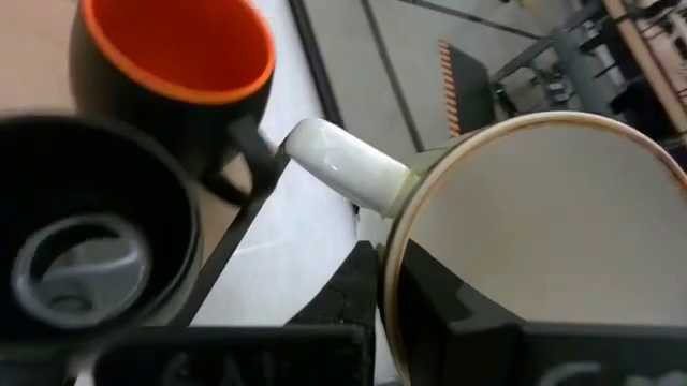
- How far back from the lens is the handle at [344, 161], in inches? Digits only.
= 4.1
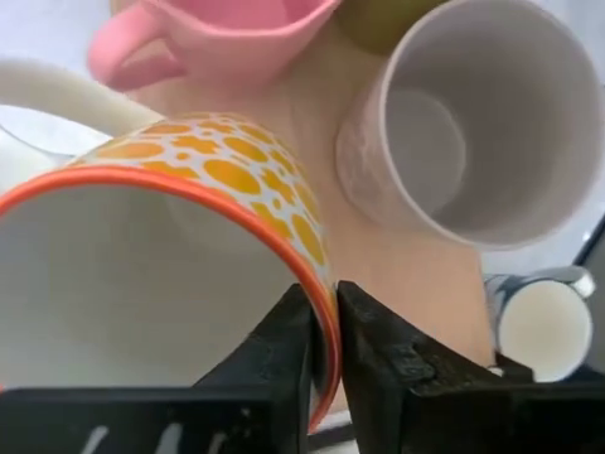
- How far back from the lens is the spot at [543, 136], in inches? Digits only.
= 7.8
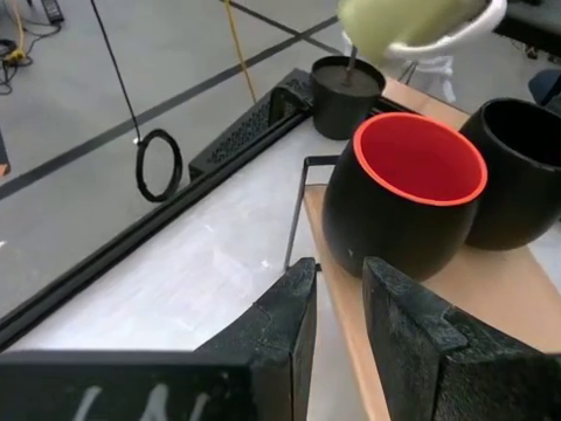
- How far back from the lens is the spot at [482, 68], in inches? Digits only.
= 100.9
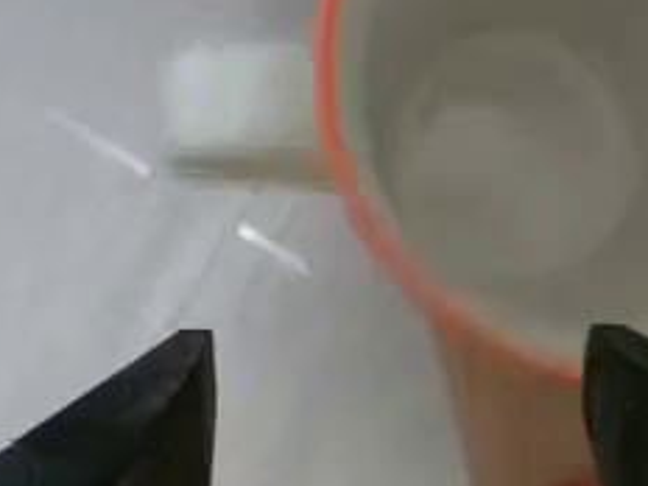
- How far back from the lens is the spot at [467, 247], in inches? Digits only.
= 8.3
